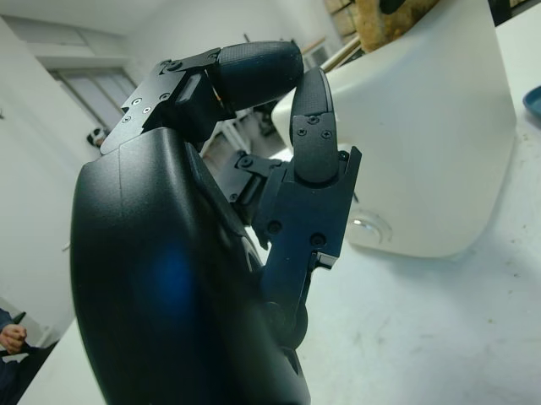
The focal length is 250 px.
1. What is the distance between the camera and the spot at pixel (385, 164) (cm)? Answer in a sentence.
The spot at pixel (385, 164) is at a depth of 16.2 centimeters.
2. So how far away from us is the spot at pixel (492, 100) in this picture (cm)? Answer in a sentence.
The spot at pixel (492, 100) appears at a camera distance of 19.3 centimeters.
3. At what distance from the camera does the spot at pixel (532, 177) appear (cm)? Answer in a sentence.
From the look of it, the spot at pixel (532, 177) is 20.0 centimeters from the camera.
4. Can you tell if the spot at pixel (464, 188) is closer to the camera than the spot at pixel (208, 22)? Answer yes or no.
Yes.
5. How far away does the spot at pixel (450, 269) sit from the point where this was shot (cm)? Answer in a sentence.
The distance from the camera to the spot at pixel (450, 269) is 18.7 centimeters.
6. how far away is the spot at pixel (485, 164) from the camera in this shot
(in cm) Answer in a sentence.
The depth of the spot at pixel (485, 164) is 18.3 centimeters.
7. Estimate, in the real 3D scene, the distance from the spot at pixel (532, 177) to the spot at pixel (492, 100). (in cm) Answer in a sentence.
Between the spot at pixel (532, 177) and the spot at pixel (492, 100), the distance is 7.3 centimeters.
